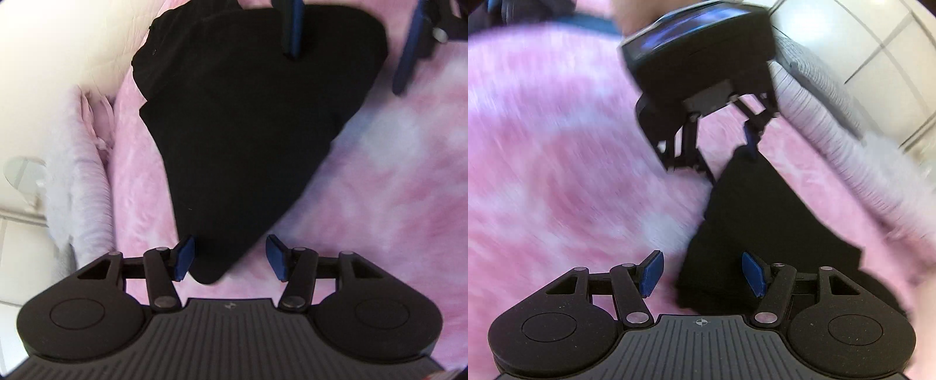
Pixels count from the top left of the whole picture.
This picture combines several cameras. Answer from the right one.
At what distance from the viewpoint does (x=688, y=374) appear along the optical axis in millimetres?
36

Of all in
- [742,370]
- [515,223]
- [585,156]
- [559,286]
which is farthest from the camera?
[585,156]

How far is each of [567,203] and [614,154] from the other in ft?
0.251

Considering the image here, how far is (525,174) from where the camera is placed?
0.158 metres

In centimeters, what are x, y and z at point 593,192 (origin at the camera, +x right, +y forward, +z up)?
(-9.4, 18.7, 0.9)

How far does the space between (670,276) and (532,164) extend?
0.169m

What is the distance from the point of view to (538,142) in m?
0.180

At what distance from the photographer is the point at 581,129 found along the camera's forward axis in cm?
21.5

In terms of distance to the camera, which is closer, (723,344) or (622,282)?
(723,344)

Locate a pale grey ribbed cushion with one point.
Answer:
(827, 116)

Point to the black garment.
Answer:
[760, 219]

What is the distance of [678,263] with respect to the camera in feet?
0.609

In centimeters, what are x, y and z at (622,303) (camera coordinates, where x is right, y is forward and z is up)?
(-2.4, 6.3, -3.3)

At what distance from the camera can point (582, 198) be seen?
0.179 meters

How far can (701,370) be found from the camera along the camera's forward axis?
3.8 cm

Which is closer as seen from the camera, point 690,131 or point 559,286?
point 559,286

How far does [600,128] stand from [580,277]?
0.659 feet

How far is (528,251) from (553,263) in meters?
0.024

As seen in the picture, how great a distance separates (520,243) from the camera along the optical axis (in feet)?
0.431
